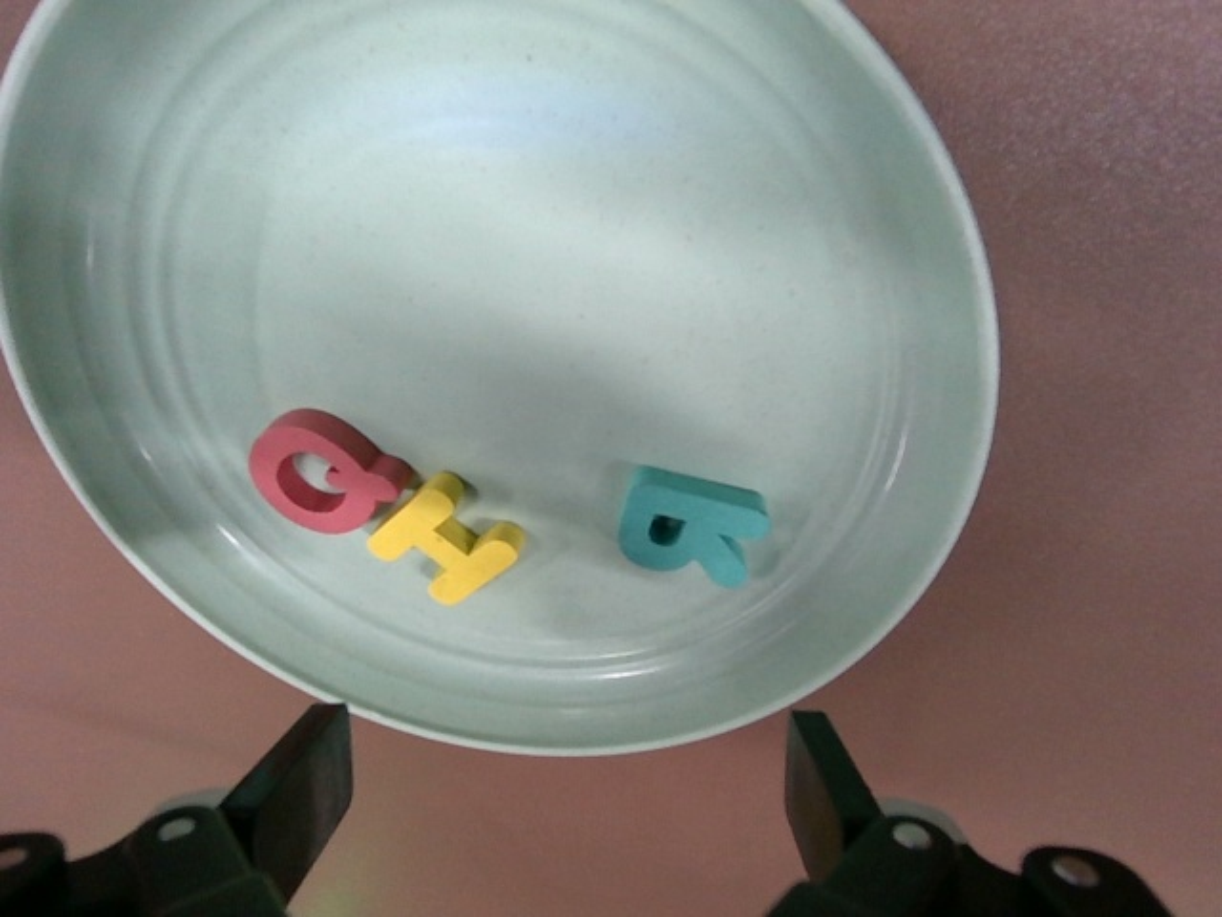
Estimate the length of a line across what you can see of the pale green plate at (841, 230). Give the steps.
Real size ≈ 19.4 cm
Edges: (14, 378), (997, 378)
Apparent size = 997 − 14 = 983 px
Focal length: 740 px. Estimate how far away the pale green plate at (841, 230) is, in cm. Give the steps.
Distance from the camera = focal length × real size ÷ apparent size = 740 × 19.4 ÷ 983 = 14.6 cm
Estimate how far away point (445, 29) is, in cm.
13.0
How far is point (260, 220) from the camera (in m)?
0.154
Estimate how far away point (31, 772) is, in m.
0.293
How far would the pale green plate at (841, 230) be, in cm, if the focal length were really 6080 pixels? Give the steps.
Distance from the camera = focal length × real size ÷ apparent size = 6080 × 19.4 ÷ 983 = 120.0 cm
